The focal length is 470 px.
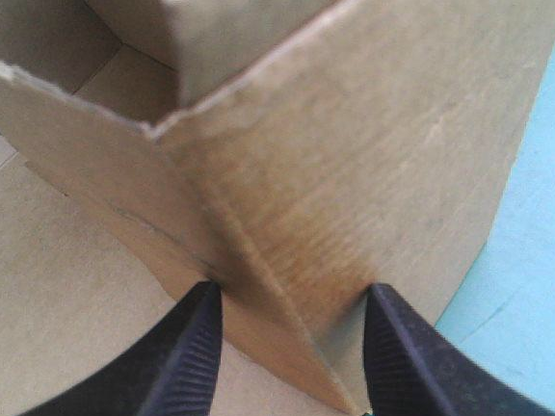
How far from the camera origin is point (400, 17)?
72mm

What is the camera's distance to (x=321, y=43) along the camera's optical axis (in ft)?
0.21

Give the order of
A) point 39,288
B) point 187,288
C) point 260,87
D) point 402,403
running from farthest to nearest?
point 39,288 > point 187,288 > point 402,403 > point 260,87

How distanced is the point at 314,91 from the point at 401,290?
9.6 cm

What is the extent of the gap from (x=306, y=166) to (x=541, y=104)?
0.744 feet

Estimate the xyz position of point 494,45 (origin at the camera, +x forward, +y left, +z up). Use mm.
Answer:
(102, -47, 35)

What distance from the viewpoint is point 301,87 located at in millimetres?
64

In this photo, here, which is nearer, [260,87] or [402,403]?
[260,87]

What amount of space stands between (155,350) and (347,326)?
5.7 centimetres

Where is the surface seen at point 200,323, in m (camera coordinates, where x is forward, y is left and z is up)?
(0.097, 0.015, -0.023)

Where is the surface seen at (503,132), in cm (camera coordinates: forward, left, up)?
(14.3, -6.8, 2.3)

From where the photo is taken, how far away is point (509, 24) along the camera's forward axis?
102 mm

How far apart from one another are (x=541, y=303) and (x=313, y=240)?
0.545 feet

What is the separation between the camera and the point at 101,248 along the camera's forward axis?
0.28 meters

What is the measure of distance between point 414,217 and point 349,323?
1.28 inches

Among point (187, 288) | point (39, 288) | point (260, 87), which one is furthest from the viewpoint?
point (39, 288)

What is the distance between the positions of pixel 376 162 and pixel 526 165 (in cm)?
18.2

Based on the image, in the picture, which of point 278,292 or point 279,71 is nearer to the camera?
point 279,71

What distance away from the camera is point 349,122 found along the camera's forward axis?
0.08 meters

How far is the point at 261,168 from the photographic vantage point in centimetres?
6.7

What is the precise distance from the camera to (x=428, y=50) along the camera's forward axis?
8.2 cm

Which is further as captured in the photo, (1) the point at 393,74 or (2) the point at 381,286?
(2) the point at 381,286

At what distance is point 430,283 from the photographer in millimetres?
170
